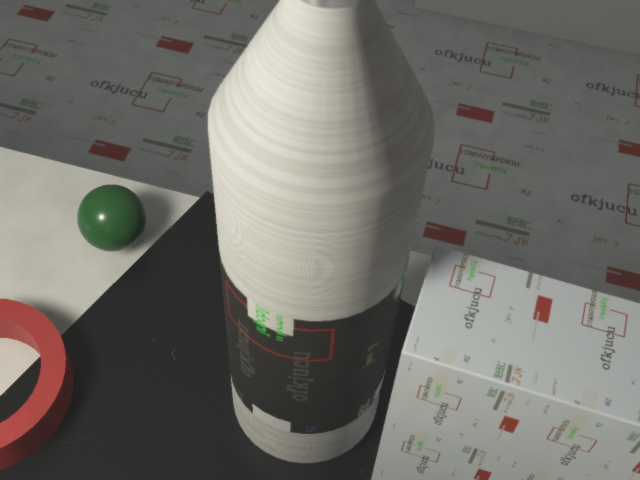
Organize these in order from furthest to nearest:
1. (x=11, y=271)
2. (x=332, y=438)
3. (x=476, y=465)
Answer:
(x=11, y=271) > (x=332, y=438) > (x=476, y=465)

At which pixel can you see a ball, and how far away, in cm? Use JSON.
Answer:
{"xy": [111, 217], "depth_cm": 53.6}

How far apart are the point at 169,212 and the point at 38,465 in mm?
197

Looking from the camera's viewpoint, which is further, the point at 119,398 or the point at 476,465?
the point at 119,398

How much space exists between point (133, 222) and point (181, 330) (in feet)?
0.256

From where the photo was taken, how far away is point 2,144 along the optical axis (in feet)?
5.579

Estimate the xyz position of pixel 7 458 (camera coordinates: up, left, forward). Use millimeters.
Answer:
(-122, 174, 465)

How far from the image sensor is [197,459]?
1.571ft

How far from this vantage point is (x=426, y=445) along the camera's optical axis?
40.2 centimetres

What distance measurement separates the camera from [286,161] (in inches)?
11.44

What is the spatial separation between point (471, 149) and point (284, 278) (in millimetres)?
1464

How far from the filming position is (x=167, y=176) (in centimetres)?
166.6

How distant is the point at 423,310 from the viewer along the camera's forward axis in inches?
14.06

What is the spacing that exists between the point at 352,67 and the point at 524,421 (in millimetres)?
173

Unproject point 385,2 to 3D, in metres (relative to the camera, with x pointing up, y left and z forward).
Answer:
(0.581, -0.160, 2.037)

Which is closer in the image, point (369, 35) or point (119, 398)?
point (369, 35)

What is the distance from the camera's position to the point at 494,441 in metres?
0.377

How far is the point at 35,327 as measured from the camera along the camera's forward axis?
1.640 feet
